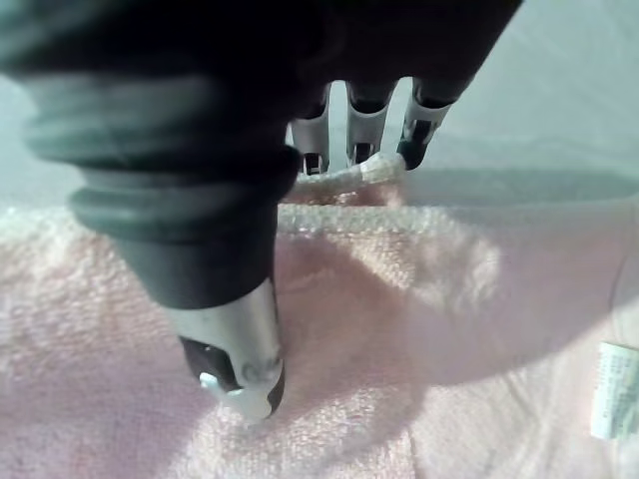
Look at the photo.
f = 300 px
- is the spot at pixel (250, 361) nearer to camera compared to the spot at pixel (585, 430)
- Yep.
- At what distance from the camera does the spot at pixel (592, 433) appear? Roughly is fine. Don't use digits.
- Eighteen centimetres.
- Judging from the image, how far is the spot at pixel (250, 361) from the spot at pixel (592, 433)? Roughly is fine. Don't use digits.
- Twenty-four centimetres.
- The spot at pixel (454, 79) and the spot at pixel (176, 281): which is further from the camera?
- The spot at pixel (454, 79).
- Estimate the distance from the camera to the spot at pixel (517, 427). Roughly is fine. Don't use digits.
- Seventeen centimetres.
